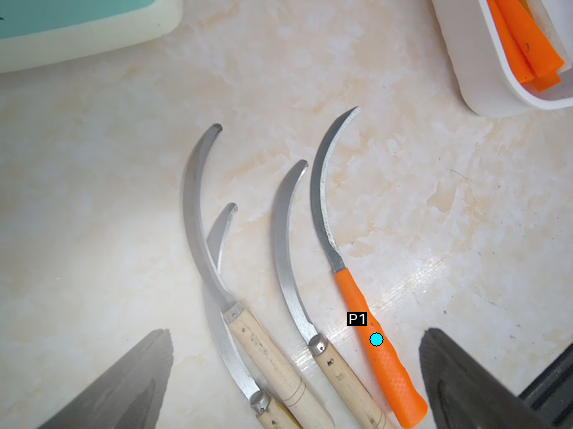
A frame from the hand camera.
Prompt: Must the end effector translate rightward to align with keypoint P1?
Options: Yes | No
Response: Yes

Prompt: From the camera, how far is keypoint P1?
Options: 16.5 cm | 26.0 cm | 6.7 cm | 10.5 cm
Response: 26.0 cm

